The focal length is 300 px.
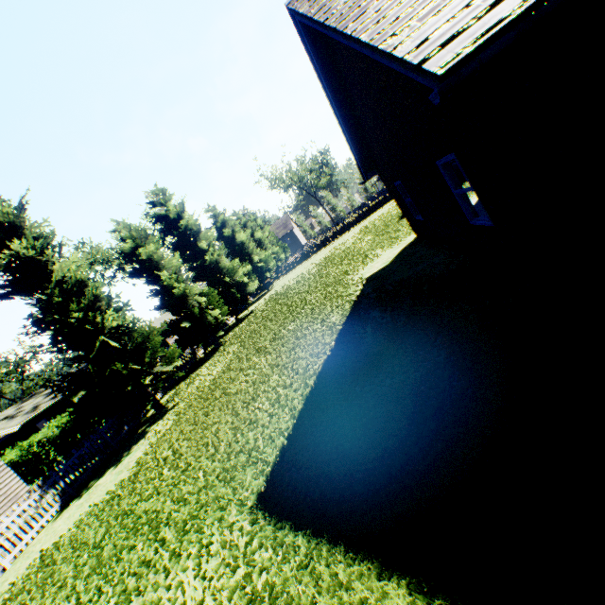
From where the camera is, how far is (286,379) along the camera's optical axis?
808 cm

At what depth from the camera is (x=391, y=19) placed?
4414 mm

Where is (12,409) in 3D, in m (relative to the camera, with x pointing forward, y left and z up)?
(33.12, 31.73, -11.75)

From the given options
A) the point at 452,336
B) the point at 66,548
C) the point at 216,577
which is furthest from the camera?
the point at 66,548

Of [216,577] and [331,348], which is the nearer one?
[216,577]

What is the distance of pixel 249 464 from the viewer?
554 centimetres

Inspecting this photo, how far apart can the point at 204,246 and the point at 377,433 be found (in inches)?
1001

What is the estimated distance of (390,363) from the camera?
5.63 meters

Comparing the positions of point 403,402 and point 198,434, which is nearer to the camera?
point 403,402

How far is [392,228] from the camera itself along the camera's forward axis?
18.8m

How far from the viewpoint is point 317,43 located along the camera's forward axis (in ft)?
27.8

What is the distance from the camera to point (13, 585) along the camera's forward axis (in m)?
7.64

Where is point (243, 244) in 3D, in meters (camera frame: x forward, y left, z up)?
(36.47, 7.12, 7.01)

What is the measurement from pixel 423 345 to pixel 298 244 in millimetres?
73623

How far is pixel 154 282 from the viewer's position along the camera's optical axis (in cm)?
2062

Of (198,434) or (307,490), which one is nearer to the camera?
(307,490)

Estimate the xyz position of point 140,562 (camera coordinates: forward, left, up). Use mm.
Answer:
(5012, 2686, -4315)

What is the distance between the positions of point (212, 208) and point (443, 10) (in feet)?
114

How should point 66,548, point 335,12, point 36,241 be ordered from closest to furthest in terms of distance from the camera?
point 335,12 → point 66,548 → point 36,241

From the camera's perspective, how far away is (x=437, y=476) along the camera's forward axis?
319 centimetres

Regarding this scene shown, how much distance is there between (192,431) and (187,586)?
538cm

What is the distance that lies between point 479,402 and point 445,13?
4794 millimetres

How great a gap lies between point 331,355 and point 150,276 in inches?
666
